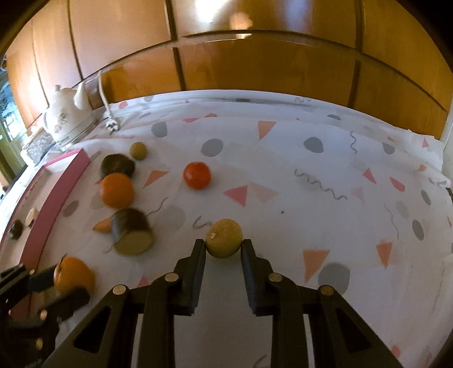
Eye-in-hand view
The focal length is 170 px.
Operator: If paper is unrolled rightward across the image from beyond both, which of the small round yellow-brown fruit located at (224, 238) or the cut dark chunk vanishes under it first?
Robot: The cut dark chunk.
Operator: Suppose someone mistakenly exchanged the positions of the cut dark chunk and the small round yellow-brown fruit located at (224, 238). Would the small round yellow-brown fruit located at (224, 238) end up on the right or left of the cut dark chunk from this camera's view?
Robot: Left.
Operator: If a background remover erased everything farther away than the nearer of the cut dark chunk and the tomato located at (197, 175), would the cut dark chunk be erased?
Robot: No.
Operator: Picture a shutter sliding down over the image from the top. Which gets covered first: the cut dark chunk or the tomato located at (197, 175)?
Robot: The tomato.
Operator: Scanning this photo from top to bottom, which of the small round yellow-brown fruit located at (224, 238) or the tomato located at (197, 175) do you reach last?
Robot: The small round yellow-brown fruit.
